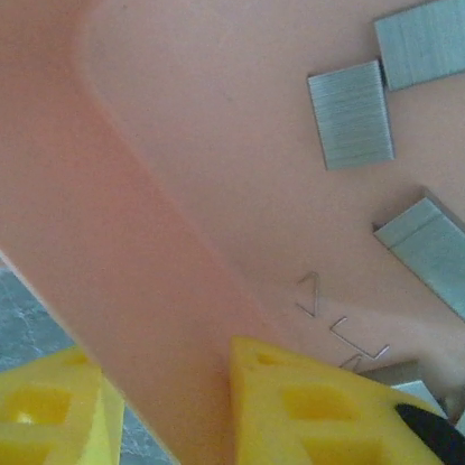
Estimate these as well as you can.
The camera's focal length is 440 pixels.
Q: fingertip offset to the staples in gripper frame? Use a full sentence.
For the tool tip to get to the staples, move it 3 cm right, 5 cm up and 1 cm forward.
